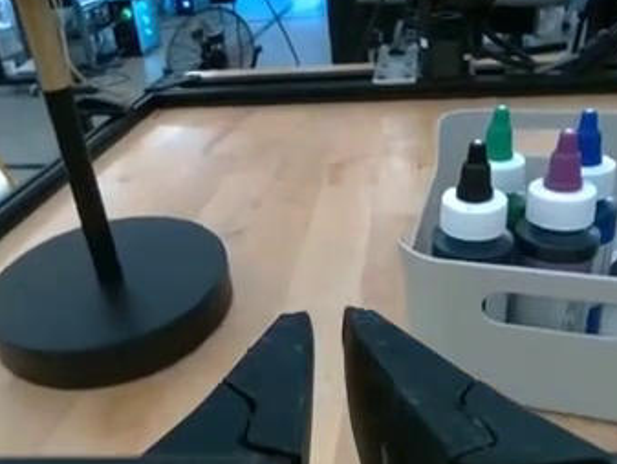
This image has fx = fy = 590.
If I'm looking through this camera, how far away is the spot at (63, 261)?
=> ~376 millimetres
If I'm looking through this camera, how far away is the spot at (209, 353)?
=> ~333 millimetres
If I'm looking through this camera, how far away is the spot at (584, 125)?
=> ~273 millimetres
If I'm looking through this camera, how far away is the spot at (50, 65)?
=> ~290 millimetres
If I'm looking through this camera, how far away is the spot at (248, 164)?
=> ~565 millimetres
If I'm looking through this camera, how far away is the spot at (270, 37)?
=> ~3460 millimetres
